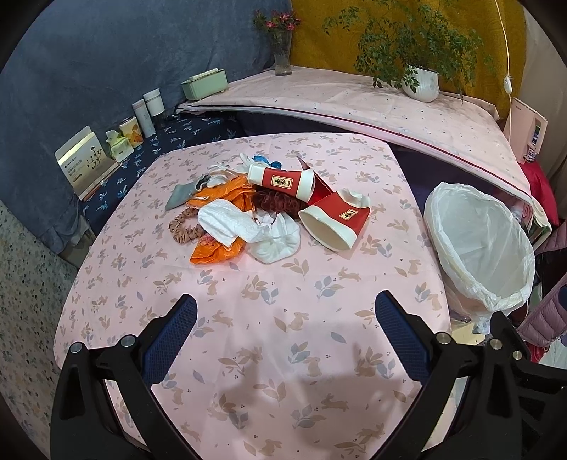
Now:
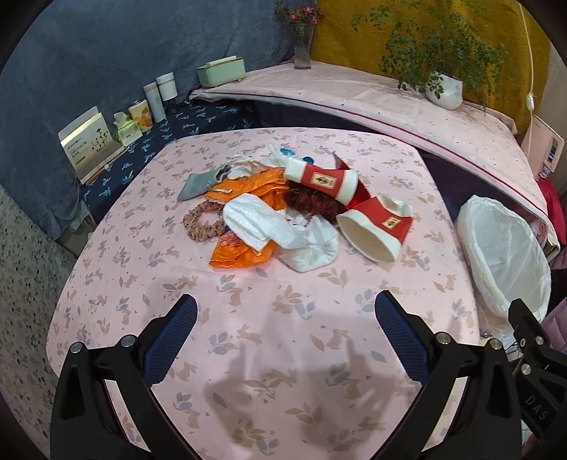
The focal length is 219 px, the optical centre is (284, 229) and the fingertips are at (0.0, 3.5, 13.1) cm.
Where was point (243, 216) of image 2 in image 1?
[214, 217]
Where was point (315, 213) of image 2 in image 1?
[279, 211]
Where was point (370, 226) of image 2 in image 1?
[326, 219]
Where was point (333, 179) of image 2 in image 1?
[290, 179]
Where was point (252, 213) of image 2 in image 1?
[221, 215]
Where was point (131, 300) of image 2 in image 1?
[127, 297]
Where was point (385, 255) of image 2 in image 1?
[341, 244]
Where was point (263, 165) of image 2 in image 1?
[235, 173]
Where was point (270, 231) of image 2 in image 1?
[236, 229]
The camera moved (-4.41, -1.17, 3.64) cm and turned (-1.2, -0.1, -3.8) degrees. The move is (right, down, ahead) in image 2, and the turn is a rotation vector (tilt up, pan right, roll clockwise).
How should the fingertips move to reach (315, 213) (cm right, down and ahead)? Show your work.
In image 1: (279, 211)
Lens distortion: small
With the camera's turn undone = (279, 211) rotated by (1.2, 0.1, 3.8) degrees = (281, 206)
Disparity in x = 281 − 315 = -34 px
Pixels from centre = 281 − 284 = -3 px
Depth = (focal length × move right − pixels from centre × move ahead) ÷ disparity = (219 × (-4.41) − (-3) × 3.64) ÷ (-34) = (-965.79 − (-10.92)) ÷ (-34) = -954.87 ÷ (-34) = 28.1 cm
Right of the camera = (x − centre x) × depth ÷ focal length = (315 − 284) × 28.1 ÷ 219 = 4.0 cm
Down from the camera = (y − centre y) × depth ÷ focal length = (213 − 229) × 28.1 ÷ 219 = -2.1 cm
Offset = (right, down, depth) − fingertips = (4.0, -2.1, 28.1) − (0.0, 3.5, 13.1) = (4.0, -5.6, 15.0) cm
Is that point where the fingertips would close? no
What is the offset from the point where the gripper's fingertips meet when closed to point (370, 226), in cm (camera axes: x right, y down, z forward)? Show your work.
In image 1: (326, 219)
Lens distortion: too large to triangulate
Depth ≈ 23.5 cm
Right of the camera ≈ 9.8 cm
Down from the camera ≈ -0.4 cm
Offset = (right, down, depth) − fingertips = (9.8, -0.4, 23.5) − (0.0, 3.5, 13.1) = (9.8, -3.9, 10.4) cm
Is that point where the fingertips would close? no
